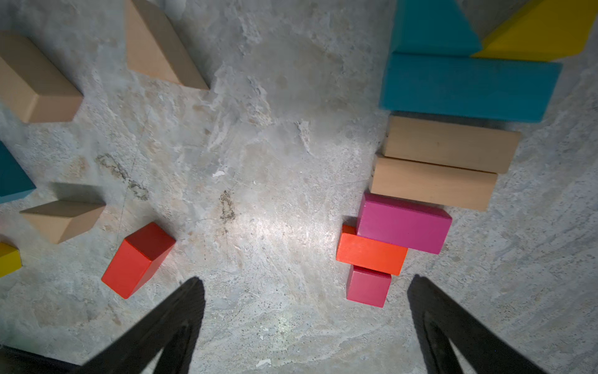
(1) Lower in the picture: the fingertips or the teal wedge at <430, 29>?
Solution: the fingertips
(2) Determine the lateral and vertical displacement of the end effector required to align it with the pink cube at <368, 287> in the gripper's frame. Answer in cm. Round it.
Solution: 5 to the right; 6 down
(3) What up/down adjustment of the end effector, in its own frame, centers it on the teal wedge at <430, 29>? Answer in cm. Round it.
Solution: 11 up
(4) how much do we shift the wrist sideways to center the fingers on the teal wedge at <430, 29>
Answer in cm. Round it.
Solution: 7 to the right
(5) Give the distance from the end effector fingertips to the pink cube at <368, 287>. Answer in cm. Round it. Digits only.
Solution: 9
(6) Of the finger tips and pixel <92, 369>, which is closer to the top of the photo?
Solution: the finger tips
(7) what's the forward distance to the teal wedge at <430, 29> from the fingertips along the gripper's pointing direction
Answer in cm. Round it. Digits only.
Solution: 7
